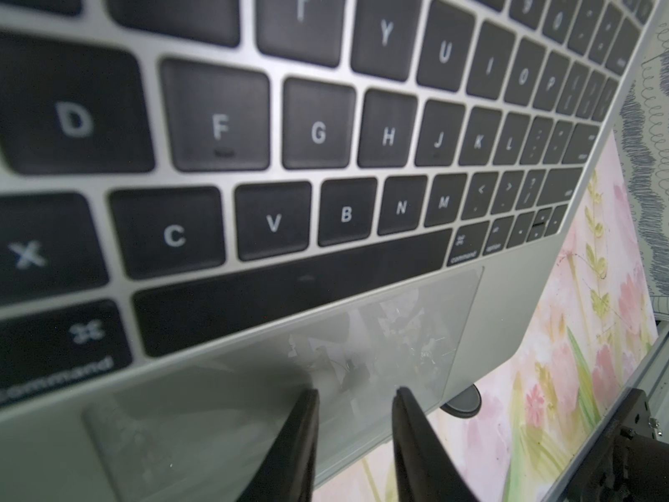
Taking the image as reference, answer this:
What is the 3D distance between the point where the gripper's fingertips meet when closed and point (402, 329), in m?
0.031

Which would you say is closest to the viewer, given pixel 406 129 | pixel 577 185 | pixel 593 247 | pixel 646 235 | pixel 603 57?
pixel 406 129

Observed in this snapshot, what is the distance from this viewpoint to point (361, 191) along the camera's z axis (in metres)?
0.072

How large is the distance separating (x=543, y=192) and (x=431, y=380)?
4.06 inches

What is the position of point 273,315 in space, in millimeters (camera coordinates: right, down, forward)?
(-15, 15, 74)

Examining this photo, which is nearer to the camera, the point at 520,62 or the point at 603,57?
the point at 520,62

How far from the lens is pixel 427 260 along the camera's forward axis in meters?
0.099

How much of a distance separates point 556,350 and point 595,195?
218mm

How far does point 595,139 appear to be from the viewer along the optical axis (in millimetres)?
130

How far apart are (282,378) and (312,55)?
0.078 meters

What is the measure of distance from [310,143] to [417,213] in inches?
1.66

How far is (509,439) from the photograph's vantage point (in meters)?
0.205

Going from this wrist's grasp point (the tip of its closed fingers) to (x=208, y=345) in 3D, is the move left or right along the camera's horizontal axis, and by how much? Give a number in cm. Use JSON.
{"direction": "left", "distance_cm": 3.7}

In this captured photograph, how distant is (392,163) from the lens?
0.073m

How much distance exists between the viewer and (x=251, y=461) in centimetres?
9.5

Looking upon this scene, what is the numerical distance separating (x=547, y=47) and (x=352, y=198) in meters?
0.082

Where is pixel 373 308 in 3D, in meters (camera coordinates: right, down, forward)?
(0.013, 0.018, 0.094)

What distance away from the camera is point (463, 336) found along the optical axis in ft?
0.470

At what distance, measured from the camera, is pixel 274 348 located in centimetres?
7.9

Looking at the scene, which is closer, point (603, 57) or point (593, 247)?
point (603, 57)

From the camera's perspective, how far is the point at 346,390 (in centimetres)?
10.6

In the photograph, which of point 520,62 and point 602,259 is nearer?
point 520,62

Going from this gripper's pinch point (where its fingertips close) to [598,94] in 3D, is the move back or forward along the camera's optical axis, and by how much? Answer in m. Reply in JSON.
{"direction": "forward", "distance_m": 0.018}

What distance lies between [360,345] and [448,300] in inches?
1.82

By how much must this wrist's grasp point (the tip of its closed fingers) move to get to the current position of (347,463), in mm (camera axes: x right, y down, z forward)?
(-1, 43, 35)

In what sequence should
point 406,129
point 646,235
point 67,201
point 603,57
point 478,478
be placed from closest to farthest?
point 67,201 → point 406,129 → point 603,57 → point 478,478 → point 646,235

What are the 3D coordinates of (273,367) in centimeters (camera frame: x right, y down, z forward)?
(-1.7, 3.1, 8.2)
